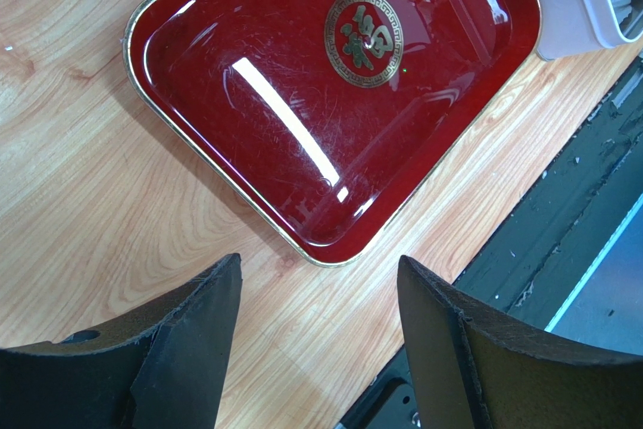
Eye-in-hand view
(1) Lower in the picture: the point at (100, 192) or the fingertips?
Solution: The fingertips.
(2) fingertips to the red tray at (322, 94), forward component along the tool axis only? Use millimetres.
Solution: About 118 mm.
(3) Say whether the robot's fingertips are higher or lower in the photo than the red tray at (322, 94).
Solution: Lower.
